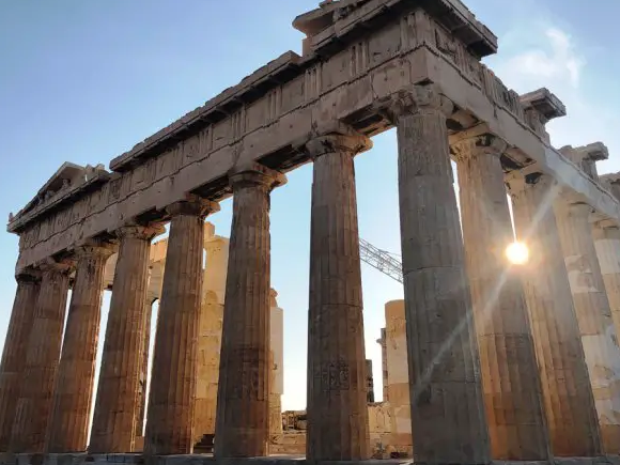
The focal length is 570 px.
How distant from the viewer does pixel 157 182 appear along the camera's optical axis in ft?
71.8

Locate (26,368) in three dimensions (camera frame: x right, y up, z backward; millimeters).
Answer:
(-12891, -6163, -25812)

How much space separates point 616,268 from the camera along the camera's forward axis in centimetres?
2295

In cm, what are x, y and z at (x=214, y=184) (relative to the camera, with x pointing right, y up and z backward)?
(-332, 167, -1969)

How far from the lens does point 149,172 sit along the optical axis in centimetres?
2271

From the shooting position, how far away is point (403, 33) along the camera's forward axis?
1497 centimetres

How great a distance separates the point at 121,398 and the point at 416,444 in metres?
12.5

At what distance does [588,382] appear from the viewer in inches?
654

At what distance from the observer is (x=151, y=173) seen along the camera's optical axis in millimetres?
22553

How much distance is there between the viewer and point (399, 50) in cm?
1489

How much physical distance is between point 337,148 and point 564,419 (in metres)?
9.95

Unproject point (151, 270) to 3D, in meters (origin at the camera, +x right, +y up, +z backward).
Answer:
(-9.48, -2.30, -33.97)

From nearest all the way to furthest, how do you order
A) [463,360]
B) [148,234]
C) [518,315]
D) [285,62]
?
[463,360]
[518,315]
[285,62]
[148,234]

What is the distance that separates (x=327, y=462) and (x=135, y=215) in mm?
13167

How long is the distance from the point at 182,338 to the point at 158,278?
52.9ft

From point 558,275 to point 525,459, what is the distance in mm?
6455

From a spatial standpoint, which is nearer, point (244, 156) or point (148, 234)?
point (244, 156)

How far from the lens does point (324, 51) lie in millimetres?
16697

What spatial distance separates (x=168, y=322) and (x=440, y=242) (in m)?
10.4

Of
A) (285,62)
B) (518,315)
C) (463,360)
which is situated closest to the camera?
(463,360)

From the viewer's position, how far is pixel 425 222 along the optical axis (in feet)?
42.5

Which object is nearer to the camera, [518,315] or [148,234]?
[518,315]

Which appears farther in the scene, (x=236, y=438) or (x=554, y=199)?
(x=554, y=199)
